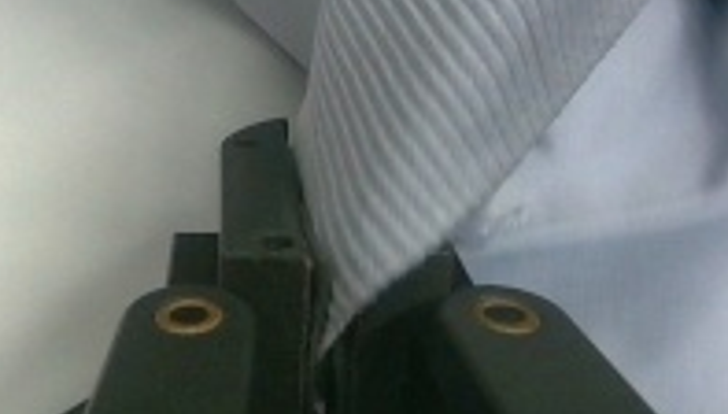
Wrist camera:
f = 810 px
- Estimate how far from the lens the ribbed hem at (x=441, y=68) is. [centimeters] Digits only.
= 8.2
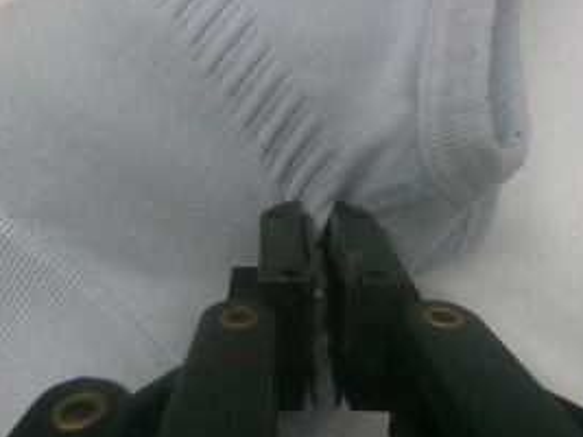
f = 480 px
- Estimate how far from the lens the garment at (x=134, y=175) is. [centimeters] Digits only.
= 11.6
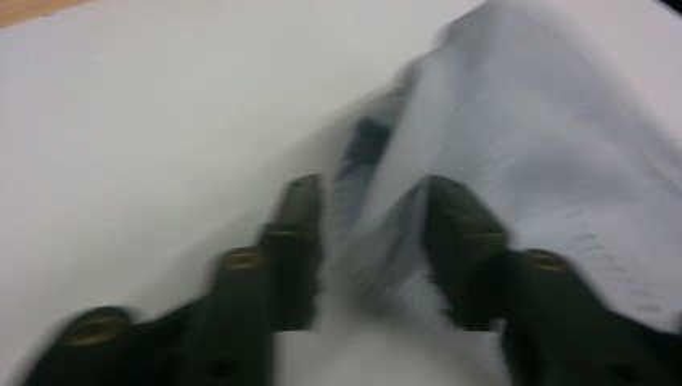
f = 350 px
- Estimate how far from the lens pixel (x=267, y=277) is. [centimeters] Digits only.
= 6.9
